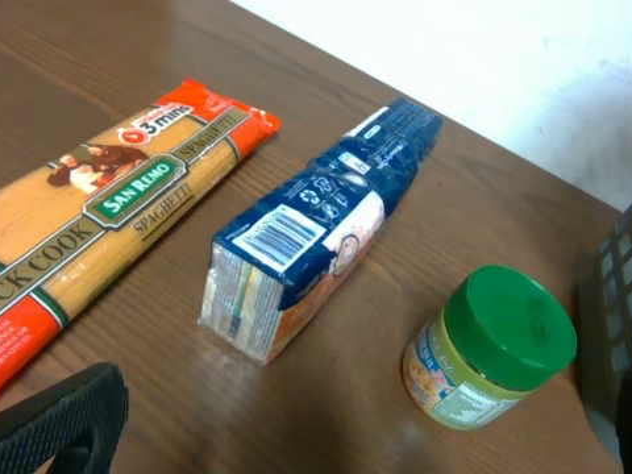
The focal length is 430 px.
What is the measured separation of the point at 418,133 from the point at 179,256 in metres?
0.21

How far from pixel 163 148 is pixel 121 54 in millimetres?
204

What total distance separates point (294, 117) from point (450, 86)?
0.772 feet

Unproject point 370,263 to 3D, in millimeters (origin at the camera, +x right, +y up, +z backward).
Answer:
(44, -21, -339)

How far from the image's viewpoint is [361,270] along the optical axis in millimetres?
330

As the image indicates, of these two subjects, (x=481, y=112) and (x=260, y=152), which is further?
(x=481, y=112)

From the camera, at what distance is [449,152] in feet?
1.68

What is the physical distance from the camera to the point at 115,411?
0.09m

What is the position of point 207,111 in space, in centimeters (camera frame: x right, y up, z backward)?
(-8.9, 10.3, -35.5)

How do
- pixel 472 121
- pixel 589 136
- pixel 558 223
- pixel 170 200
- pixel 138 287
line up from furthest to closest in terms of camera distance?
pixel 472 121
pixel 589 136
pixel 558 223
pixel 170 200
pixel 138 287

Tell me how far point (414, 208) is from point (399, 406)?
0.20m

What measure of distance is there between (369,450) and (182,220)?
19.7 cm

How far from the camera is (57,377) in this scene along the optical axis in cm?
21.6

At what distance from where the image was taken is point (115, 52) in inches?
17.53

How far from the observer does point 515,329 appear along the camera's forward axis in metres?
0.21

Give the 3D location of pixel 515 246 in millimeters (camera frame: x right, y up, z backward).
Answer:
(199, -10, -418)

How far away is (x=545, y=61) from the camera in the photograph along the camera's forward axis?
0.49m

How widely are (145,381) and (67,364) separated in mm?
39

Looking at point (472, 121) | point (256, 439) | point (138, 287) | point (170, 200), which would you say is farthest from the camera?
point (472, 121)

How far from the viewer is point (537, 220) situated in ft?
1.53

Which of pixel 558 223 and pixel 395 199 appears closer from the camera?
pixel 395 199

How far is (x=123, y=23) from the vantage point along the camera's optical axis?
0.49 meters

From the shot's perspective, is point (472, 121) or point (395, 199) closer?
point (395, 199)
